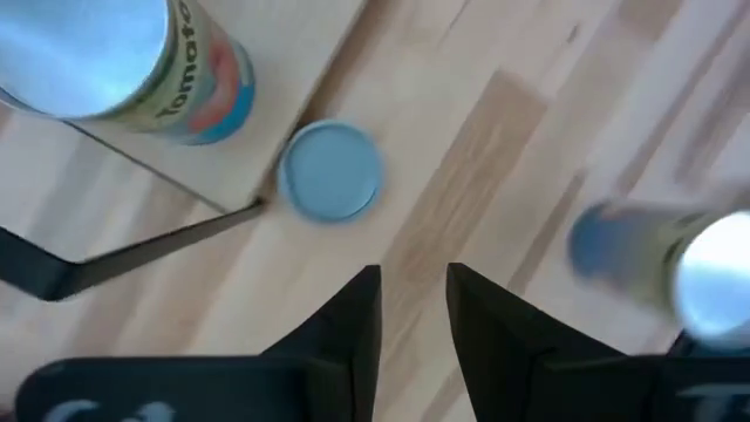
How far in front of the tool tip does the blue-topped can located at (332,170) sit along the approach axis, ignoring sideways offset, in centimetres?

14.2 centimeters.

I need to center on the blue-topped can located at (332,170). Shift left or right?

Left.

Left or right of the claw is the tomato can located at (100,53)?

Left.

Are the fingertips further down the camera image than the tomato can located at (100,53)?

Yes.

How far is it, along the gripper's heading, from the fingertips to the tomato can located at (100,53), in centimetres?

3.4 centimeters.

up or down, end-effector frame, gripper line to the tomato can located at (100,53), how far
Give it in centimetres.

Up: 6.3 centimeters.

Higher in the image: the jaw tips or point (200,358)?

The jaw tips.

